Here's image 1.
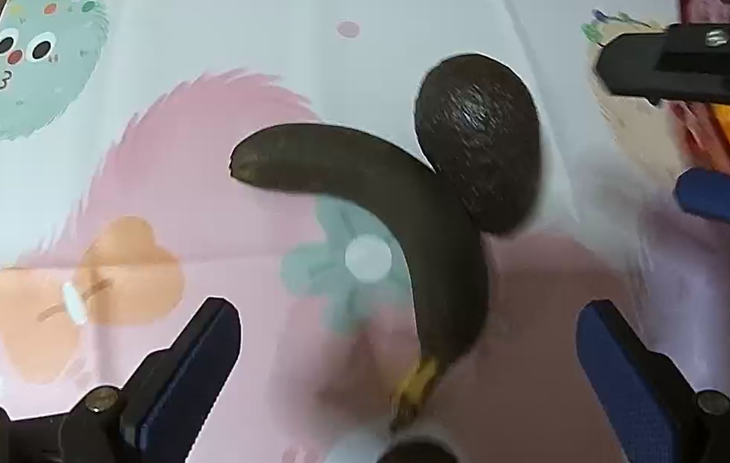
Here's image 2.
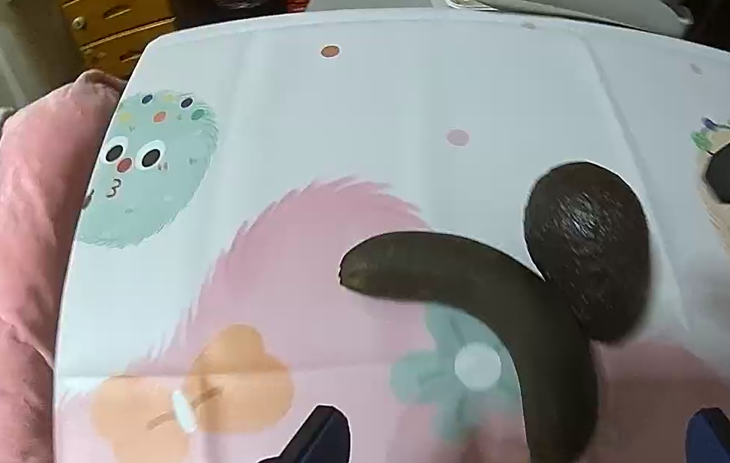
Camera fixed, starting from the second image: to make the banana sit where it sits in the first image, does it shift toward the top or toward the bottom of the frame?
toward the top
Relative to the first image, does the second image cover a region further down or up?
up
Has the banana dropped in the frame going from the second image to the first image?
no
